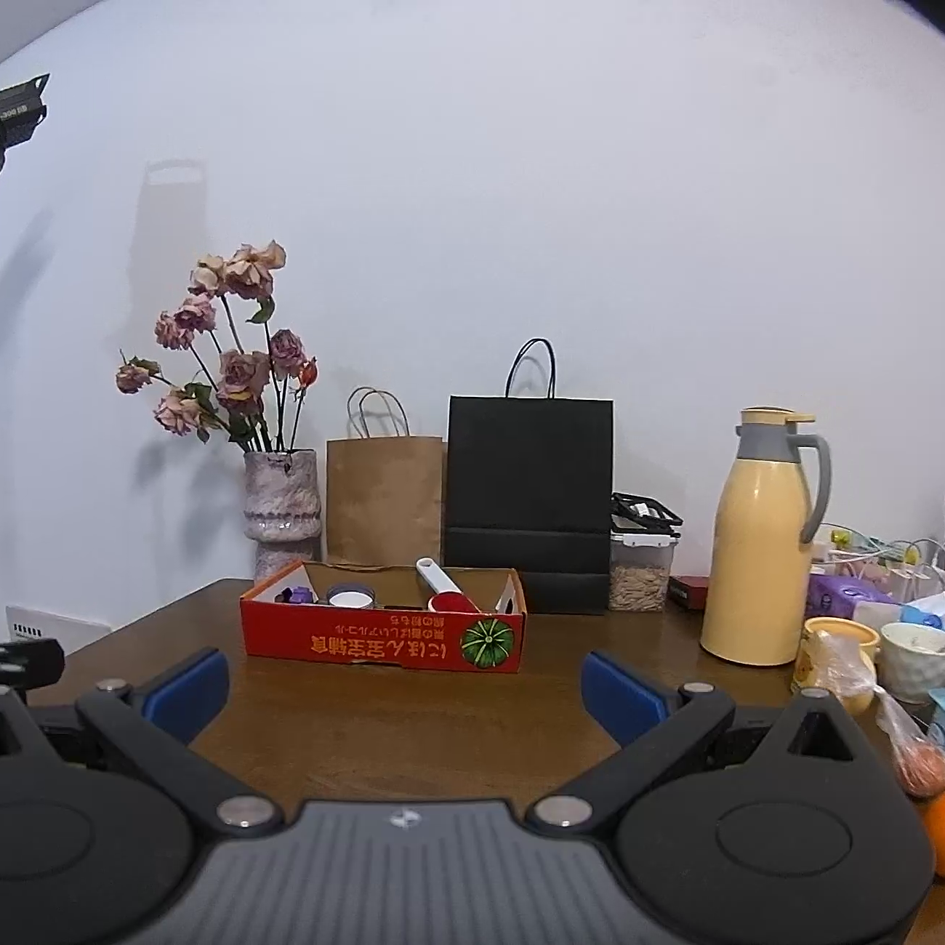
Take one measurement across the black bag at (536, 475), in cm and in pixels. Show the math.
Actual span ≈ 25.1 cm
Edges: (447, 473), (611, 477)
Span in the image = √((611 - 447)² + (477 - 473)²) = 164 px
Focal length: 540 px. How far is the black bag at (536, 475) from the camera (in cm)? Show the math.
Depth = focal length · actual span / span in the image = 540 · 25.1 / 164 = 82.6 cm
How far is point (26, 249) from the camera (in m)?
1.039
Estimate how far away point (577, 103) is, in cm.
77.9
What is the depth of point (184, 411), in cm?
78.0
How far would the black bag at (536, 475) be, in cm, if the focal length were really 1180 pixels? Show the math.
Depth = focal length · actual span / span in the image = 1180 · 25.1 / 164 = 180.6 cm
